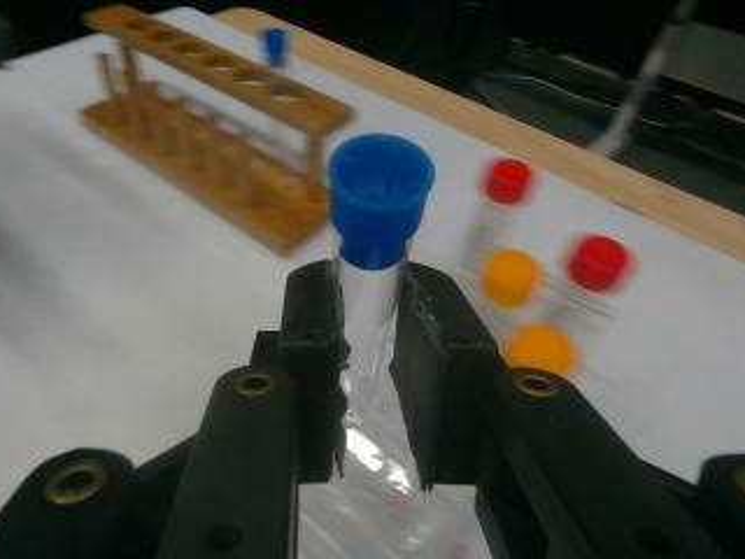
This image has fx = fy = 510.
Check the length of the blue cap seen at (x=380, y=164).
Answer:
Roughly 0.8 inches
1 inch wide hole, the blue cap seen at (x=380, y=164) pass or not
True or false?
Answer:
True
